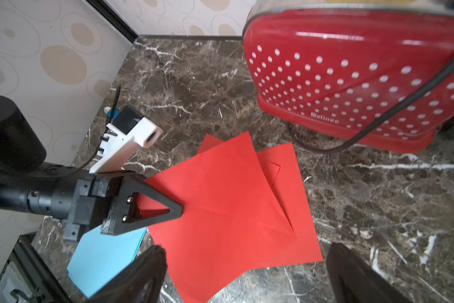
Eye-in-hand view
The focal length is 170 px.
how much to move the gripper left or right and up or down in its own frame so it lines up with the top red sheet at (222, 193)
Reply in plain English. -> The sideways and vertical offset from the gripper's axis to the top red sheet at (222, 193) is 0.035 m left and 0.066 m down.
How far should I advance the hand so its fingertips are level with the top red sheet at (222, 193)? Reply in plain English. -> The along-axis distance from the fingertips to the top red sheet at (222, 193) works out to 0.132 m.
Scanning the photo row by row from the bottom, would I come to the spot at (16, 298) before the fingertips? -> Yes.
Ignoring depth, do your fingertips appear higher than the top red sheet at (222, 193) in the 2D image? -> No.
